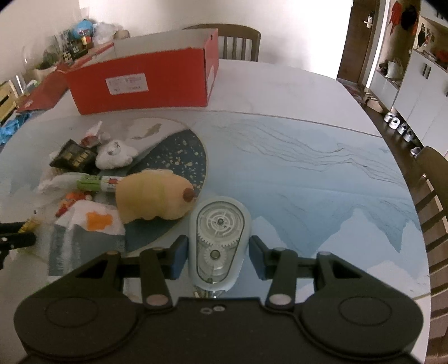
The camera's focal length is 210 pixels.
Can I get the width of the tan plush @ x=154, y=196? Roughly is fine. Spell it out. Four centimetres.
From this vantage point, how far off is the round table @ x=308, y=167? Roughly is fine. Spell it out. Twenty-four centimetres.
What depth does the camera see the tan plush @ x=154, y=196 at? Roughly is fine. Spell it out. Eighteen centimetres.
